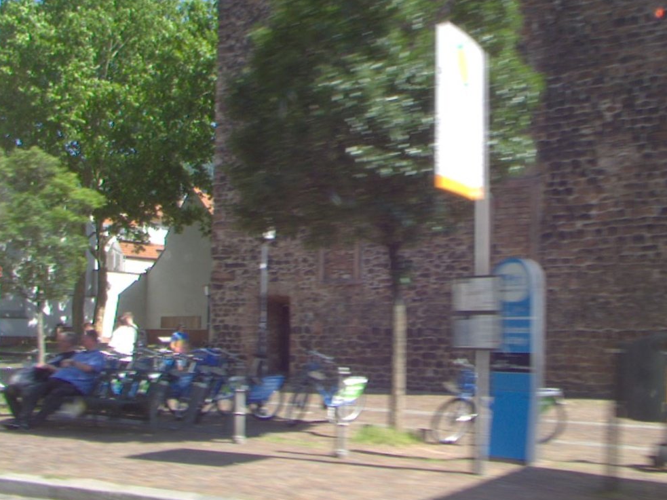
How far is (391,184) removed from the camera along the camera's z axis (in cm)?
871

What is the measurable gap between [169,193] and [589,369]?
32195 millimetres

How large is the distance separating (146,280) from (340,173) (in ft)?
178

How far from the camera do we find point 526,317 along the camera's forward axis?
22.0 feet

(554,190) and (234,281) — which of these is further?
(234,281)

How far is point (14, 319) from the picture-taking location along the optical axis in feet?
168

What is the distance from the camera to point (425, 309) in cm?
1701

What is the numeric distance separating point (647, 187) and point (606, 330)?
3.21 metres

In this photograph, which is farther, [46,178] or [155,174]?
[155,174]

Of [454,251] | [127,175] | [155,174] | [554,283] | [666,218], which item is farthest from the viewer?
[127,175]

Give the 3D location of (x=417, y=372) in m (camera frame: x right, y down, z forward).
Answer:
(2.18, 3.05, 16.94)

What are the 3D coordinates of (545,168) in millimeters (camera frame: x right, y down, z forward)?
(5112, -1882, 15757)

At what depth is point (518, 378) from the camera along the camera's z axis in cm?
669

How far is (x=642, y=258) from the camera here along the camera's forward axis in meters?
14.3

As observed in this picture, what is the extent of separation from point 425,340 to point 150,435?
31.7 ft

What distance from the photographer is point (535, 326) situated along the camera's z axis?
6625 mm

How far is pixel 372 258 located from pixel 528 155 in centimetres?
940

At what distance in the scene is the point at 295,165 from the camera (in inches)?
323

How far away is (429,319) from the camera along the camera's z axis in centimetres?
1691

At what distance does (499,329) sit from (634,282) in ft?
32.6

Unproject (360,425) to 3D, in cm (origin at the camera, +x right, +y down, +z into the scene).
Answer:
(42, 258, 1001)

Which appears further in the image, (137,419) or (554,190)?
(554,190)

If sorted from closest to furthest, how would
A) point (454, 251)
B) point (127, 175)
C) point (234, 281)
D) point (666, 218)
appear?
point (666, 218) → point (454, 251) → point (234, 281) → point (127, 175)
